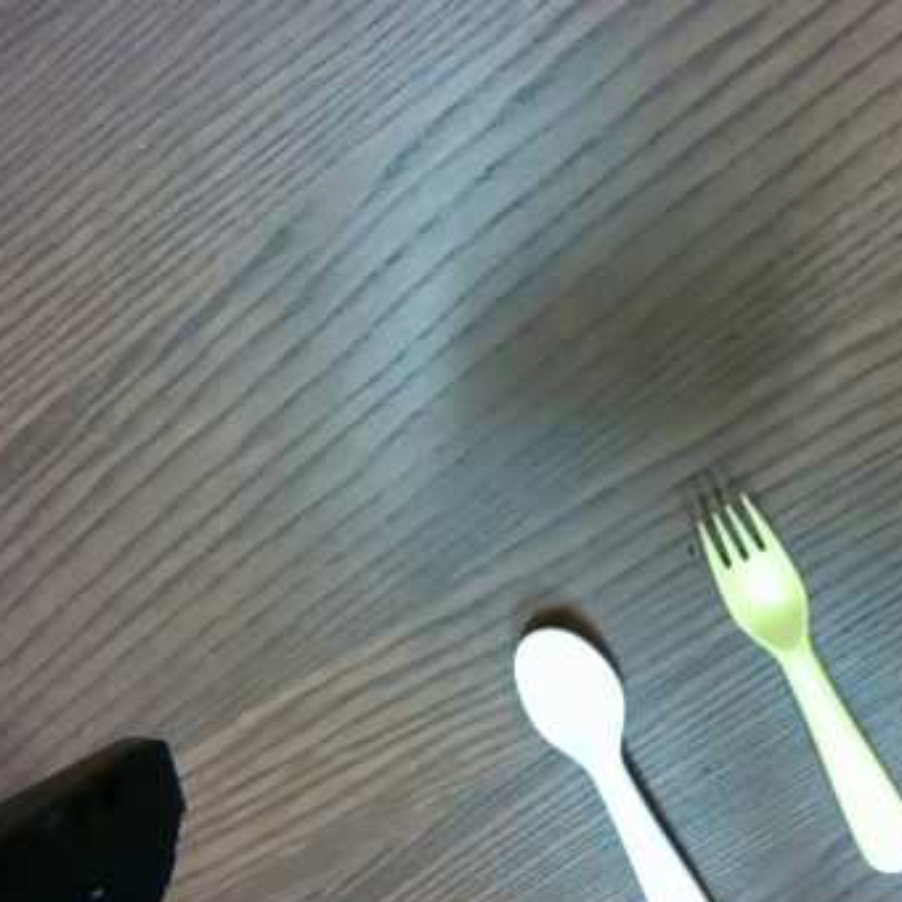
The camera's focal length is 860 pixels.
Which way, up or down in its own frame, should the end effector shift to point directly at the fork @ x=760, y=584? down
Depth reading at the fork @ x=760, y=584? 28.0 cm
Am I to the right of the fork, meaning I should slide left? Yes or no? no
